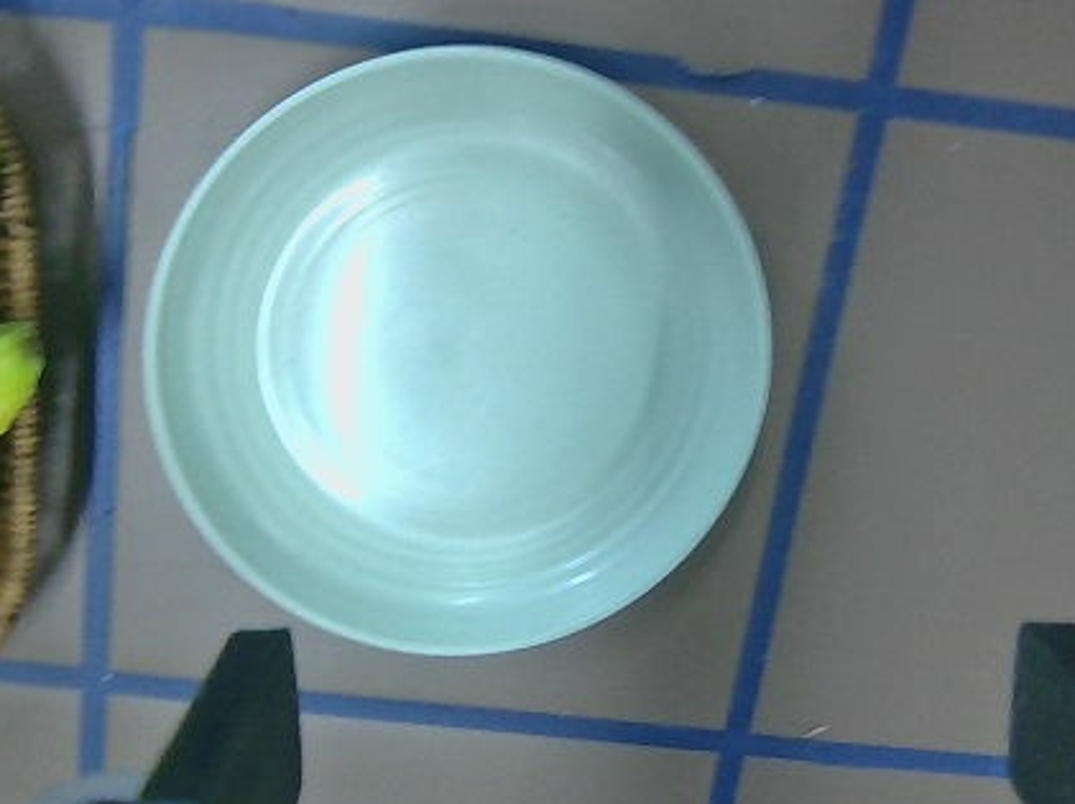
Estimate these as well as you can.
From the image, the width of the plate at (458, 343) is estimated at 20.0 centimetres.
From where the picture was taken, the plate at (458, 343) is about 39.4 centimetres away.
